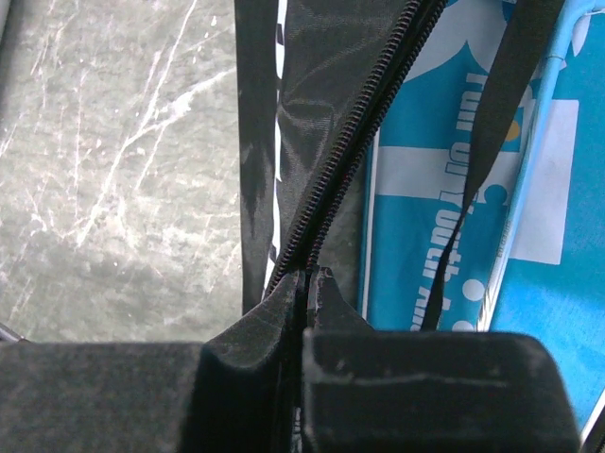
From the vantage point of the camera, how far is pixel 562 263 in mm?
197

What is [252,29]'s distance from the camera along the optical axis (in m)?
0.274

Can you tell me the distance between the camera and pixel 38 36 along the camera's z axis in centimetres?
37.5

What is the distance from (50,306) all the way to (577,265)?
0.428 metres

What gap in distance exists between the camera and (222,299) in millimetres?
309

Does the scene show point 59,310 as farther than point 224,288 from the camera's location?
Yes

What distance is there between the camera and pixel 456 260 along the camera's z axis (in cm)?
22.2

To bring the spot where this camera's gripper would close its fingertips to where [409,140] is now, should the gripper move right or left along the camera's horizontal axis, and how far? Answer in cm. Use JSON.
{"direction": "right", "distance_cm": 5.6}

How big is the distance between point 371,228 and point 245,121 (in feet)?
0.389

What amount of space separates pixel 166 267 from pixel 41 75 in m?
0.215

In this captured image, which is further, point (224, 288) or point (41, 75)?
point (41, 75)

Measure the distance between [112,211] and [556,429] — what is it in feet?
1.211

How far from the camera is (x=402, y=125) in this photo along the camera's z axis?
22.7 centimetres

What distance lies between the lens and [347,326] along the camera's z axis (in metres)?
0.086

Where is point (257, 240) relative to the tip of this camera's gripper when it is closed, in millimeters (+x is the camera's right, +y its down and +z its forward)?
(-35, -9, 137)

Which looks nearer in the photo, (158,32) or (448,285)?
(448,285)

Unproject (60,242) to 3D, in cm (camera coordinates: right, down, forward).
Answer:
(-21.8, 1.4, 38.4)

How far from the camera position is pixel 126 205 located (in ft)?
1.130

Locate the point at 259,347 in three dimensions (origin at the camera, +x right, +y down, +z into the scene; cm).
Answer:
(-0.8, 2.2, 7.6)

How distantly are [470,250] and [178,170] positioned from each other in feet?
0.715

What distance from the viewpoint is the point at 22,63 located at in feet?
1.270

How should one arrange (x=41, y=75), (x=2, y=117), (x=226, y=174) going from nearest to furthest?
(x=226, y=174), (x=41, y=75), (x=2, y=117)

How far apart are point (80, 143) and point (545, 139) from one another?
0.354 m

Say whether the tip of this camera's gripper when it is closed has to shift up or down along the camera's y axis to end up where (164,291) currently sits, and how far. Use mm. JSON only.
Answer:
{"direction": "down", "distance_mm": 33}

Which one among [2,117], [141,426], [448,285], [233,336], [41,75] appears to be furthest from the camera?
[2,117]

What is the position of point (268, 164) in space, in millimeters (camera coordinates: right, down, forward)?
(-22, -41, 274)

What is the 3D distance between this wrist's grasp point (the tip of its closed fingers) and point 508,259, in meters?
0.119
